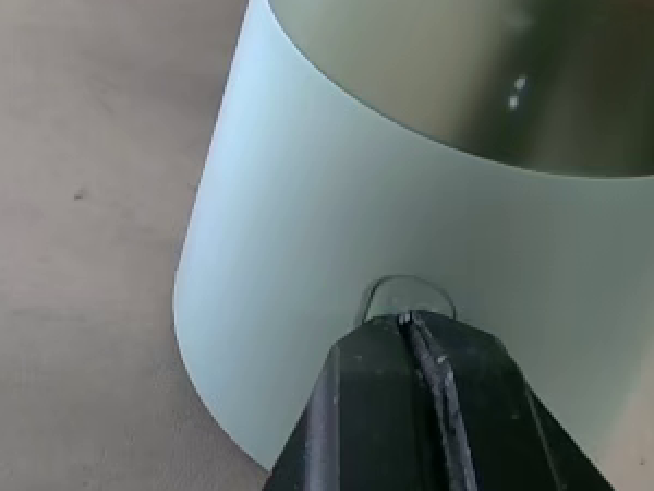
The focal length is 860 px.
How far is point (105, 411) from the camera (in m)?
0.128
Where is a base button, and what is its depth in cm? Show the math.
Location: (406, 295)
Opposite edges: (363, 300), (448, 294)
Apparent span = √((448 - 363)² + (300 - 294)²) = 85 px
Real span ≈ 1.0 cm
Distance = focal length · real span / apparent span = 860 · 1.0 / 85 = 10.1 cm
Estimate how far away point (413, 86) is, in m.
0.091
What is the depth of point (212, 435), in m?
0.128
